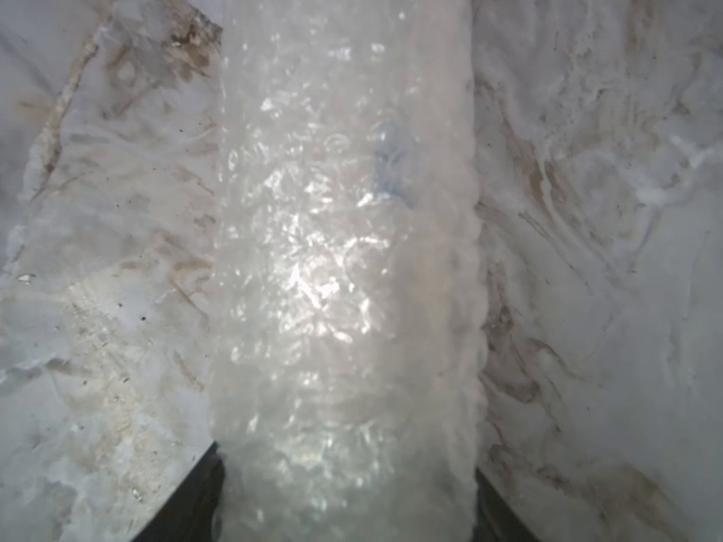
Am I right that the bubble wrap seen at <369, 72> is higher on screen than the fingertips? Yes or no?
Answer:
Yes
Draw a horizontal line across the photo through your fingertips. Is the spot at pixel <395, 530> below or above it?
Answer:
Below
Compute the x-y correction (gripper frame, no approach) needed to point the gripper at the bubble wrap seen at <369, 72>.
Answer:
0.007 m right, 0.094 m up
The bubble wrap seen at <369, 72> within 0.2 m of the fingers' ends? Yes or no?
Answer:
Yes
